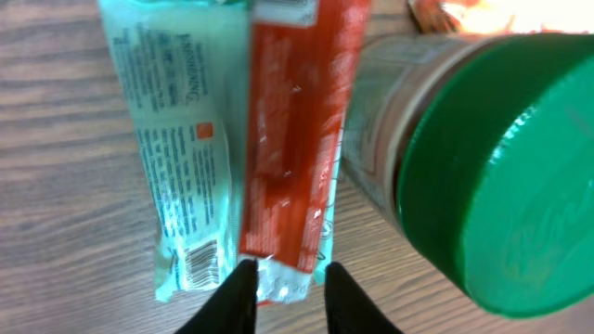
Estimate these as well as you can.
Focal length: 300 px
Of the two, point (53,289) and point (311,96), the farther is point (53,289).
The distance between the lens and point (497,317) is 224 mm.
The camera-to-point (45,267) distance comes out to 124 mm.
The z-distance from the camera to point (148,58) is 83 mm.
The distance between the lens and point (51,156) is 109 mm.
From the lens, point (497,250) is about 63 mm away.
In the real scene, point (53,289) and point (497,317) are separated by 280 mm, point to point.
